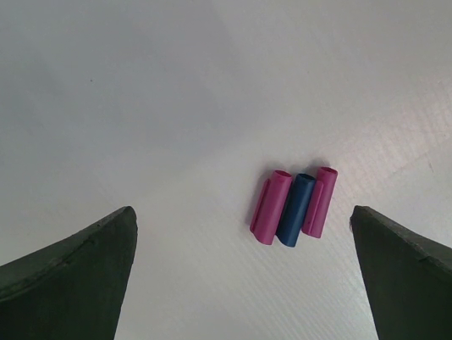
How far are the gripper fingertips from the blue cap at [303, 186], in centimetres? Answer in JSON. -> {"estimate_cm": 5.9}
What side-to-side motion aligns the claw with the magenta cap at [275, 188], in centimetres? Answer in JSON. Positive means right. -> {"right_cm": 1.6}
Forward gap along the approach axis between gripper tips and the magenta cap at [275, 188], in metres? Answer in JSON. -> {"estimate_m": 0.037}
